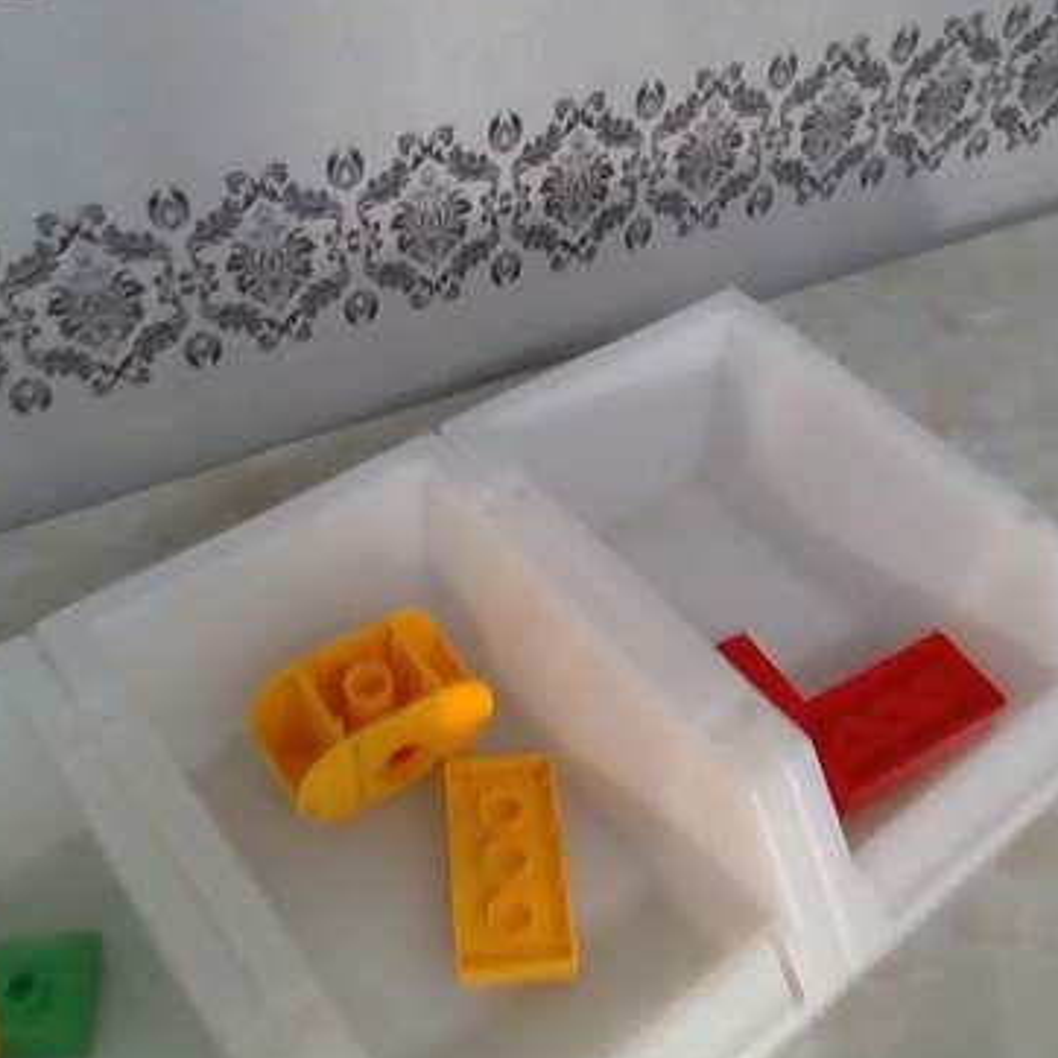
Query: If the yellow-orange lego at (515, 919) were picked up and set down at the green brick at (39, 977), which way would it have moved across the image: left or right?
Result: left
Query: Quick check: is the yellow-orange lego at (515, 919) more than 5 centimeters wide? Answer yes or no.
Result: no
